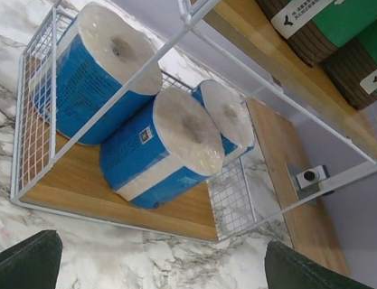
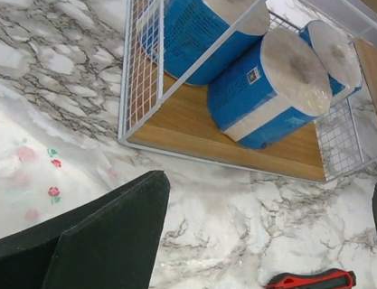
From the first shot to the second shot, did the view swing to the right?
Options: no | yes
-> no
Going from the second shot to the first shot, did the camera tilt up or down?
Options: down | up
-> up
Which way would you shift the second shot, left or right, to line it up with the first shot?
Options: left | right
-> left
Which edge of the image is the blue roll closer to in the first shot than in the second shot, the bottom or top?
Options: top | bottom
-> bottom
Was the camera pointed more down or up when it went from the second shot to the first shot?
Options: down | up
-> up
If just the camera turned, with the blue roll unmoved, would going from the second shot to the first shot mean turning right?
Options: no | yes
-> yes
